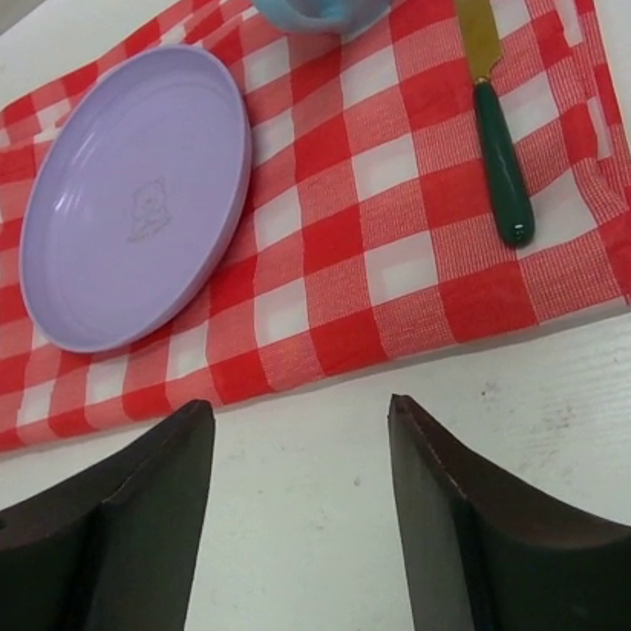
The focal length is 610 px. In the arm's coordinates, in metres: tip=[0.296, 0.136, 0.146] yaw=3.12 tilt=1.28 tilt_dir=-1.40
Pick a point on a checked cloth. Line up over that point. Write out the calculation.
Checked cloth: pixel (334, 268)
Going straight down, the gripper lands at: (475, 465)
Gap right in the picture ≈ -0.048 m
Gap up in the picture ≈ 0.091 m
Picture right, in the arm's axes = (cos(yaw), sin(yaw)) = (cos(3.12), sin(3.12)) = (-1.000, 0.022)
Picture up, in the arm's axes = (-sin(yaw), cos(yaw)) = (-0.022, -1.000)
Move = gap right × picture right + gap up × picture up = -0.048 × (-1.000, 0.022) + 0.091 × (-0.022, -1.000) = (0.046, -0.092) m
New position = tip + move = (0.296, 0.136) + (0.046, -0.092) = (0.342, 0.044) m
Distance to move = √(0.046² + (-0.092)²) = 0.103 m
Lined up before moving (within 0.02 m)? 0.103 ≥ 0.02, so no
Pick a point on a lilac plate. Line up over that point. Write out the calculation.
Lilac plate: pixel (137, 198)
Going straight down, the gripper lands at: (475, 465)
Gap right in the picture ≈ -0.198 m
Gap up in the picture ≈ 0.184 m
Picture right, in the arm's axes = (cos(yaw), sin(yaw)) = (cos(3.12), sin(3.12)) = (-1.000, 0.022)
Picture up, in the arm's axes = (-sin(yaw), cos(yaw)) = (-0.022, -1.000)
Move = gap right × picture right + gap up × picture up = -0.198 × (-1.000, 0.022) + 0.184 × (-0.022, -1.000) = (0.194, -0.188) m
New position = tip + move = (0.296, 0.136) + (0.194, -0.188) = (0.490, -0.052) m
Distance to move = √(0.194² + (-0.188)²) = 0.270 m
Lined up before moving (within 0.02 m)? 0.270 ≥ 0.02, so no
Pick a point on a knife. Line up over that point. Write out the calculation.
Knife: pixel (501, 146)
Going straight down, the gripper lands at: (475, 465)
Gap right in the picture ≈ 0.034 m
Gap up in the picture ≈ 0.124 m
Picture right, in the arm's axes = (cos(yaw), sin(yaw)) = (cos(3.12), sin(3.12)) = (-1.000, 0.022)
Picture up, in the arm's axes = (-sin(yaw), cos(yaw)) = (-0.022, -1.000)
Move = gap right × picture right + gap up × picture up = 0.034 × (-1.000, 0.022) + 0.124 × (-0.022, -1.000) = (-0.037, -0.123) m
New position = tip + move = (0.296, 0.136) + (-0.037, -0.123) = (0.259, 0.013) m
Distance to move = √((-0.037)² + (-0.123)²) = 0.128 m
Lined up before moving (within 0.02 m)? 0.128 ≥ 0.02, so no
